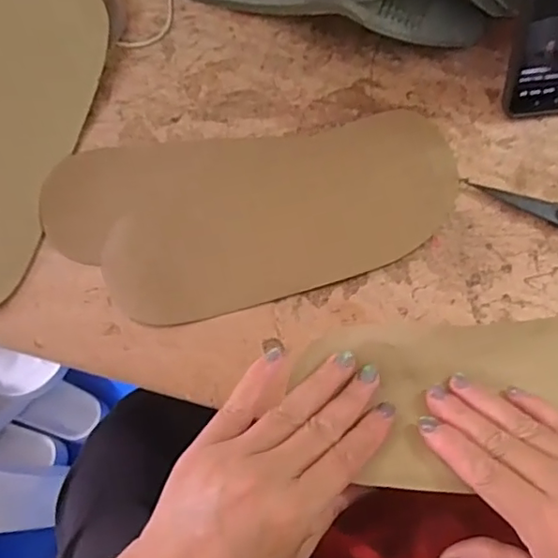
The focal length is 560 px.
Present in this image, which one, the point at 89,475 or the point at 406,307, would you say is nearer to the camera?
the point at 406,307

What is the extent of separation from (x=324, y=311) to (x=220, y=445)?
12.0 centimetres

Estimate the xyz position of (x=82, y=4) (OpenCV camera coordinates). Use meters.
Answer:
(-0.136, -0.192, 0.435)

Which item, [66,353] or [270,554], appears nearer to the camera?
[270,554]

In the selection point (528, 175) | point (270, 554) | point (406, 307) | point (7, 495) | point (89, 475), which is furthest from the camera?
point (7, 495)

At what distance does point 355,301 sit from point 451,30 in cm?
23.3

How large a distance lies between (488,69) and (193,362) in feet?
1.023

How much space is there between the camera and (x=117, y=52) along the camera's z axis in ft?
1.485

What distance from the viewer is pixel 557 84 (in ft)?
1.291

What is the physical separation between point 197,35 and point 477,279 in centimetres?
28.2

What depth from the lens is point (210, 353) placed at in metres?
0.355

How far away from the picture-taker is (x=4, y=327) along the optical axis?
1.213 feet

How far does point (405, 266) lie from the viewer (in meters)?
0.370

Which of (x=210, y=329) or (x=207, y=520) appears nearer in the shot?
(x=207, y=520)

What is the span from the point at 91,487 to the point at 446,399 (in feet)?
1.178

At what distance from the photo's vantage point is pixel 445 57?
0.441 meters

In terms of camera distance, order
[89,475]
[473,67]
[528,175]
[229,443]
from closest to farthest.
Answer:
[229,443], [528,175], [473,67], [89,475]

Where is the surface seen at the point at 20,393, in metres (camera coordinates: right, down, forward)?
(-0.358, 0.162, 0.809)

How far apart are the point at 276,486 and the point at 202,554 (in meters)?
0.045

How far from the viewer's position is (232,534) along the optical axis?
0.250 meters

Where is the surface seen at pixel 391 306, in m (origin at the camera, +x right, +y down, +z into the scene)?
(0.073, 0.018, 0.359)

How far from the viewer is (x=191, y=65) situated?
0.445 metres

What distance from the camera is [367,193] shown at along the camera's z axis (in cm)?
40.3
